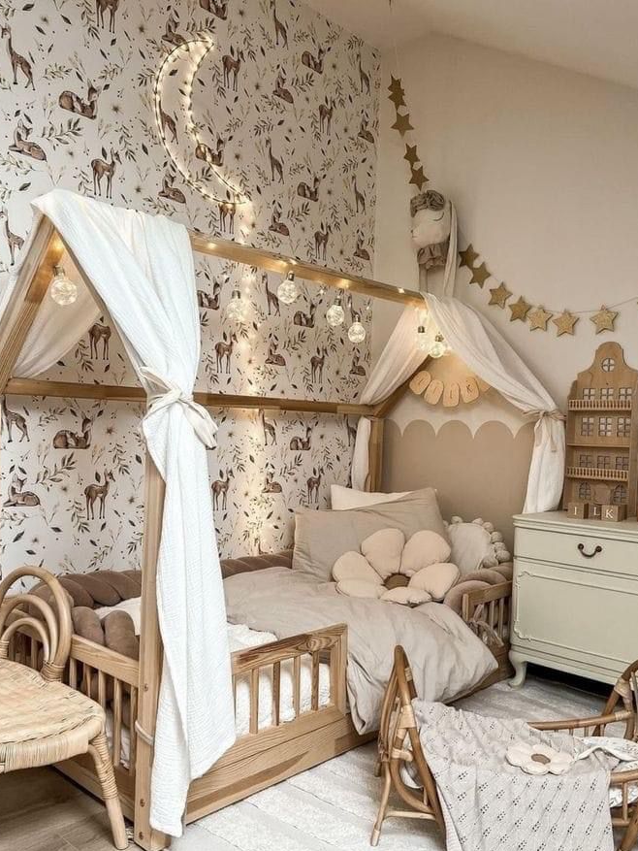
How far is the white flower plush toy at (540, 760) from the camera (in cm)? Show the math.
Endpoints: (505, 756), (574, 762)
Real size ≈ 21.0 cm
Size in the image = √((574 − 505)² + (762 − 756)²) = 69 px
Focal length ≈ 760 px
Distance from the camera = focal length × real size / size in the image = 760 × 21.0 / 69 = 231.3 cm
